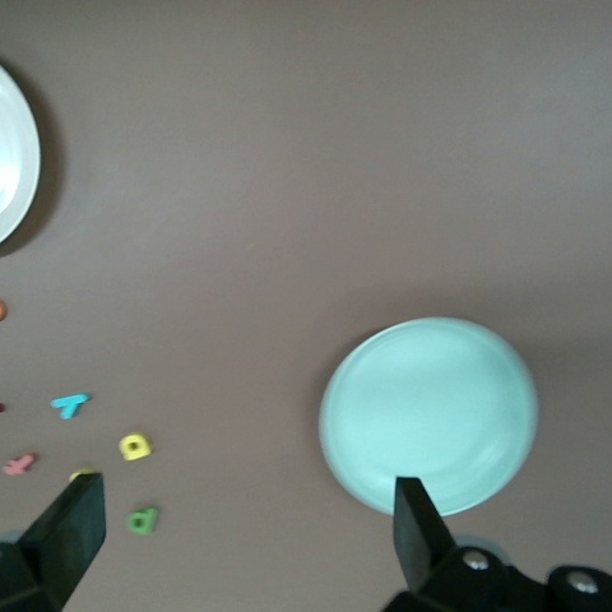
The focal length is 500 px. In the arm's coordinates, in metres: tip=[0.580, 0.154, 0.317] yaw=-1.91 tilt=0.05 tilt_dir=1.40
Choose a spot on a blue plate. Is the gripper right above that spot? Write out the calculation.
Blue plate: at (431, 400)
Where the gripper would land: (288, 328)
Offset right in the picture ≈ 0.139 m
Offset up in the picture ≈ -0.073 m
Picture right, in the arm's axes = (cos(yaw), sin(yaw)) = (cos(-1.91), sin(-1.91)) = (-0.333, -0.943)
Picture up, in the arm's axes = (-sin(yaw), cos(yaw)) = (0.943, -0.333)
Move = offset right · picture right + offset up · picture up = 0.139 · (-0.333, -0.943) + (-0.073) · (0.943, -0.333) = (-0.115, -0.107) m
New position = tip + move = (0.580, 0.154) + (-0.115, -0.107) = (0.465, 0.047) m
Distance to move = √((-0.115)² + (-0.107)²) = 0.157 m
Lined up (within 0.02 m)? 0.157 ≥ 0.02, so no
